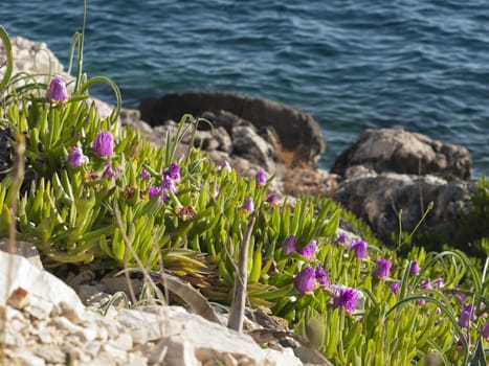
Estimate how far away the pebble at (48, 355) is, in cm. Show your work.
Edge pixels: (34, 353), (65, 356)
Real span ~ 7.1 cm
Apparent span = sqrt((65 - 34)**2 + (356 - 353)**2) = 31 px
Focal length ~ 800 px
Distance from the camera = focal length * real span / apparent span = 800 * 7.1 / 31 = 183.2 cm
